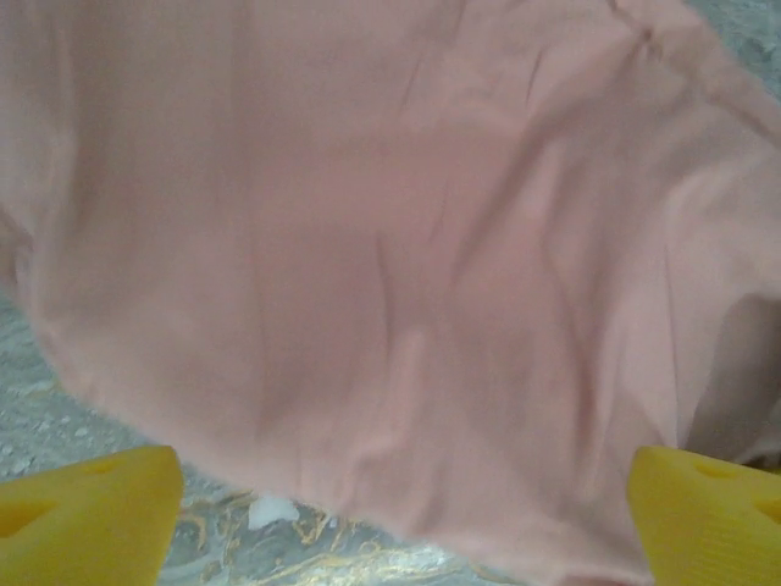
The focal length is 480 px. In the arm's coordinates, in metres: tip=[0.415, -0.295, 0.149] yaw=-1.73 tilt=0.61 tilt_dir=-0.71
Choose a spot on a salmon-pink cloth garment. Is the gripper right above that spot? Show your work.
Salmon-pink cloth garment: pixel (405, 259)
Where the gripper would land: (307, 393)
Offset right in the image ≈ 0.043 m
Offset up in the image ≈ 0.059 m
Image right, in the arm's axes = (cos(yaw), sin(yaw)) = (cos(-1.73), sin(-1.73)) = (-0.159, -0.987)
Image up, in the arm's axes = (-sin(yaw), cos(yaw)) = (0.987, -0.159)
Move = offset right × image right + offset up × image up = 0.043 × (-0.159, -0.987) + 0.059 × (0.987, -0.159) = (0.051, -0.052) m
Target = tip + move = (0.415, -0.295) + (0.051, -0.052) = (0.466, -0.347) m
Length of the move = √(0.051² + (-0.052)²) = 0.073 m
Lined up (within 0.02 m)? 0.073 ≥ 0.02, so no
